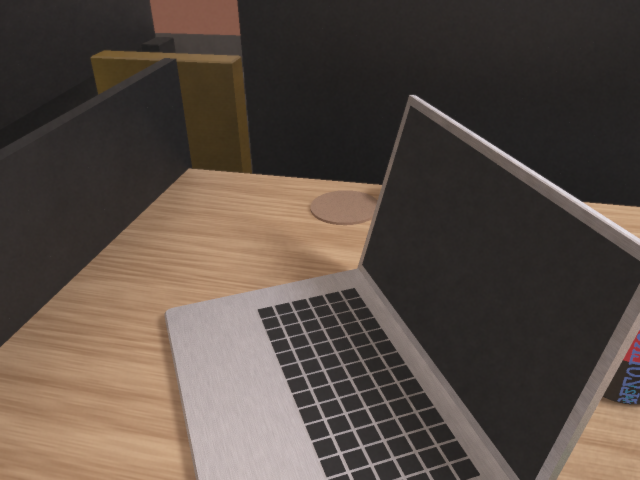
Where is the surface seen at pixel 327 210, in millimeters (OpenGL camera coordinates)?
(11, 41, -863)

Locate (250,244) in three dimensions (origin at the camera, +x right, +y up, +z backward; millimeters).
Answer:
(-90, -6, -797)

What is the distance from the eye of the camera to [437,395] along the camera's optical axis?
543 mm

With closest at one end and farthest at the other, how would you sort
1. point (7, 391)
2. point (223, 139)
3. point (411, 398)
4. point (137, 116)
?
point (411, 398) < point (7, 391) < point (137, 116) < point (223, 139)

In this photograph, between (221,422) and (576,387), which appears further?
(221,422)

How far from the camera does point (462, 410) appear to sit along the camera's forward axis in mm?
524

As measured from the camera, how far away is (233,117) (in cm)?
164.6

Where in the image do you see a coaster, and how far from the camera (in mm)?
[344,207], 869 mm

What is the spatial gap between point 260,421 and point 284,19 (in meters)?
0.870

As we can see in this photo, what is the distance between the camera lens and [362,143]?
126.4cm

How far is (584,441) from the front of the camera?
51.0 cm

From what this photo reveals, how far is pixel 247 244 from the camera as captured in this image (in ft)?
2.616

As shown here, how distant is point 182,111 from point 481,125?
1.867 ft

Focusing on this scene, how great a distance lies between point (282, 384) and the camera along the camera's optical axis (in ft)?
1.837

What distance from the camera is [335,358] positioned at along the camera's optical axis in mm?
586

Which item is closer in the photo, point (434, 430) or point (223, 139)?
point (434, 430)

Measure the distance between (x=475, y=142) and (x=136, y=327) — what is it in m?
0.395

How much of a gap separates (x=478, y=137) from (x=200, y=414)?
33.8 cm
